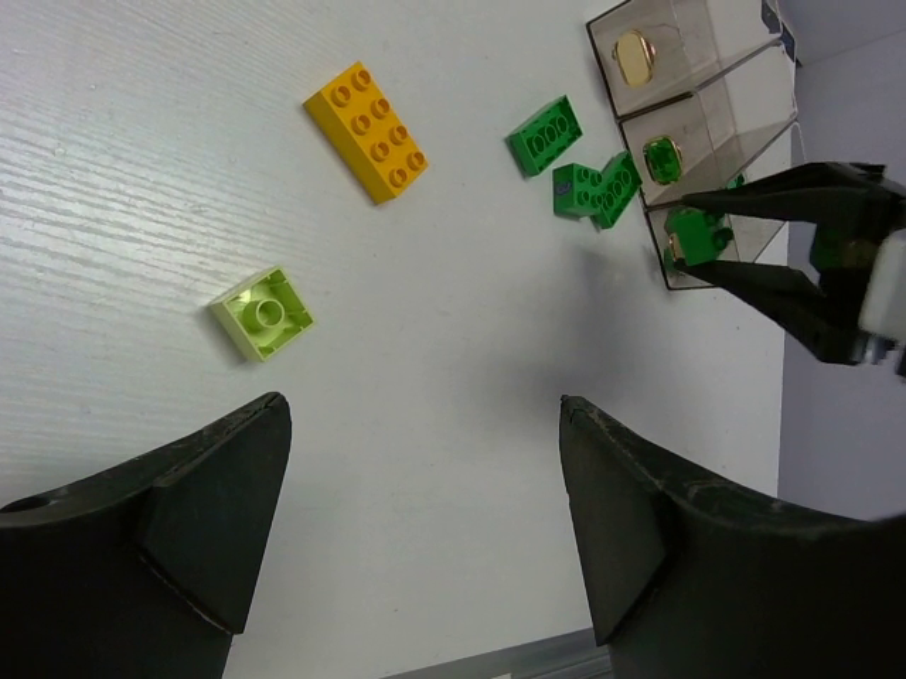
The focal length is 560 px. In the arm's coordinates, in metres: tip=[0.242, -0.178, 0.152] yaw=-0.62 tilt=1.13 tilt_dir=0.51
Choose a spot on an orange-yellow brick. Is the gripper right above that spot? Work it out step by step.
Orange-yellow brick: pixel (350, 109)
Going straight down, the gripper lands at: (227, 396)
Error right in the picture ≈ 0.047 m
Error up in the picture ≈ 0.142 m
Picture right, in the arm's axes = (cos(yaw), sin(yaw)) = (cos(-0.62), sin(-0.62)) = (0.814, -0.581)
Picture up, in the arm's axes = (-sin(yaw), cos(yaw)) = (0.581, 0.814)
Move = error right · picture right + error up · picture up = 0.047 · (0.814, -0.581) + 0.142 · (0.581, 0.814) = (0.121, 0.088) m
Goal = tip + move = (0.242, -0.178) + (0.121, 0.088) = (0.363, -0.090) m
Distance to move = √(0.121² + 0.088²) = 0.150 m
Lined up (within 0.02 m)? 0.150 ≥ 0.02, so no
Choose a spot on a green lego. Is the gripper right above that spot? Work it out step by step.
Green lego: pixel (262, 311)
Going straight down, the gripper lands at: (227, 396)
Error right in the picture ≈ 0.010 m
Error up in the picture ≈ 0.039 m
Picture right, in the arm's axes = (cos(yaw), sin(yaw)) = (cos(-0.62), sin(-0.62)) = (0.814, -0.581)
Picture up, in the arm's axes = (-sin(yaw), cos(yaw)) = (0.581, 0.814)
Move = error right · picture right + error up · picture up = 0.010 · (0.814, -0.581) + 0.039 · (0.581, 0.814) = (0.031, 0.026) m
Goal = tip + move = (0.242, -0.178) + (0.031, 0.026) = (0.273, -0.152) m
Distance to move = √(0.031² + 0.026²) = 0.040 m
Lined up (within 0.02 m)? 0.040 ≥ 0.02, so no
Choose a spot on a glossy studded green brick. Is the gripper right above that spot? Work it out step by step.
Glossy studded green brick: pixel (576, 183)
Going straight down, the gripper lands at: (227, 396)
Error right in the picture ≈ 0.229 m
Error up in the picture ≈ 0.147 m
Picture right, in the arm's axes = (cos(yaw), sin(yaw)) = (cos(-0.62), sin(-0.62)) = (0.814, -0.581)
Picture up, in the arm's axes = (-sin(yaw), cos(yaw)) = (0.581, 0.814)
Move = error right · picture right + error up · picture up = 0.229 · (0.814, -0.581) + 0.147 · (0.581, 0.814) = (0.272, -0.013) m
Goal = tip + move = (0.242, -0.178) + (0.272, -0.013) = (0.514, -0.191) m
Distance to move = √(0.272² + (-0.013)²) = 0.272 m
Lined up (within 0.02 m)? 0.272 ≥ 0.02, so no
